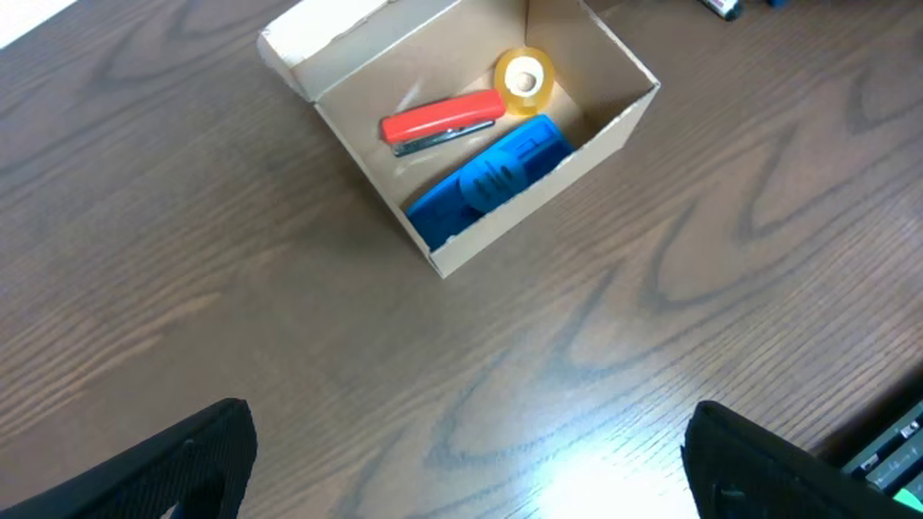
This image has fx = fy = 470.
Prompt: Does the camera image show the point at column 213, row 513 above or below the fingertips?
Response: below

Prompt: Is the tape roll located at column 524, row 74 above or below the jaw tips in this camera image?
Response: above

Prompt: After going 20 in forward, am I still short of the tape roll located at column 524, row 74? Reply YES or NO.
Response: NO

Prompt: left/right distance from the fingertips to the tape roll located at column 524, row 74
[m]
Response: 0.051 m right

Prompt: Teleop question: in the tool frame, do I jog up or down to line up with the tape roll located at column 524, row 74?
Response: up

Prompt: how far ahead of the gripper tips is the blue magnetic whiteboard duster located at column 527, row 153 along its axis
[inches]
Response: 12.0 in

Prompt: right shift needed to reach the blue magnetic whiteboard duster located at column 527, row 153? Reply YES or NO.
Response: YES

